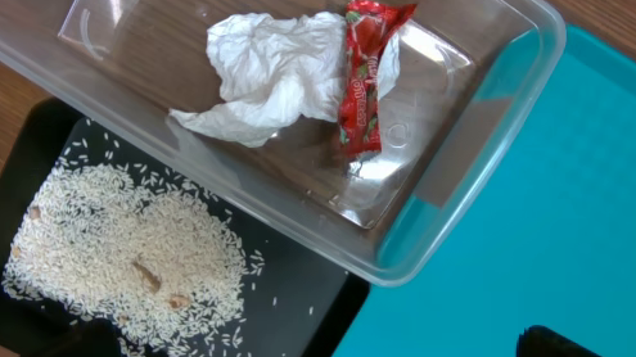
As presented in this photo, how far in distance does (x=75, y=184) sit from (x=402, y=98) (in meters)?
0.265

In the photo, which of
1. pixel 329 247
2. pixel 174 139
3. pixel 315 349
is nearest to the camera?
pixel 329 247

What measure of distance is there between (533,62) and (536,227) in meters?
0.157

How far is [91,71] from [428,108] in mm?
257

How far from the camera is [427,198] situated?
0.286 metres

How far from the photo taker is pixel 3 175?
0.948 ft

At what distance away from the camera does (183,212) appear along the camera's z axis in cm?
33.1

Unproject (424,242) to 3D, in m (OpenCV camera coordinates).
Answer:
(0.063, 0.038, 0.244)

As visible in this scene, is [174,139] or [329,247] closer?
[329,247]

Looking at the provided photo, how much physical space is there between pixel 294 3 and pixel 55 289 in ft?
0.971

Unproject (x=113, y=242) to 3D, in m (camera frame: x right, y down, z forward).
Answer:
(-0.163, 0.051, 0.331)

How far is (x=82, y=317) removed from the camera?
33.7 centimetres

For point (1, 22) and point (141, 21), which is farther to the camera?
point (141, 21)

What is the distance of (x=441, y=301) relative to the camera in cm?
34.2

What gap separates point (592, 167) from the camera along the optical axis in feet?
1.100

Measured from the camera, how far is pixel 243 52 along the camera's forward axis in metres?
0.302

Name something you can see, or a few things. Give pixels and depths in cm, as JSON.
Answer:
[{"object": "napkin", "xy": [269, 73], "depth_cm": 28.6}, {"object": "red wrapper", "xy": [364, 73], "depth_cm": 27.0}]

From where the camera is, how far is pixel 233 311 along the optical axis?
0.339 meters
